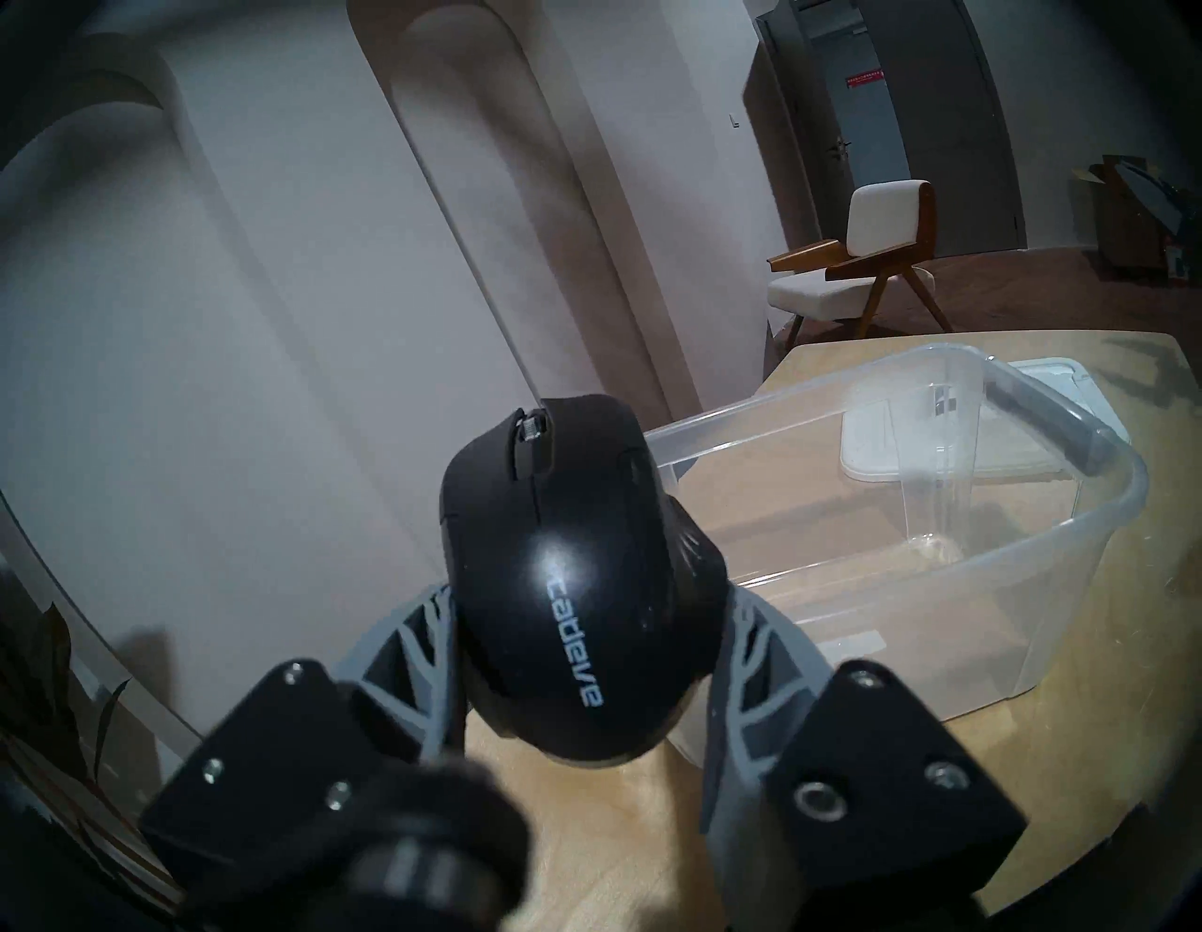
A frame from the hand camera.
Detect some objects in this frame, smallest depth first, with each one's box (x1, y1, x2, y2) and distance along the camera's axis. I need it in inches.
- clear plastic container: [647, 344, 1147, 719]; 6.0 in
- white plastic lid: [840, 357, 1129, 482]; 18.7 in
- white cushioned wooden chair: [768, 180, 952, 351]; 81.8 in

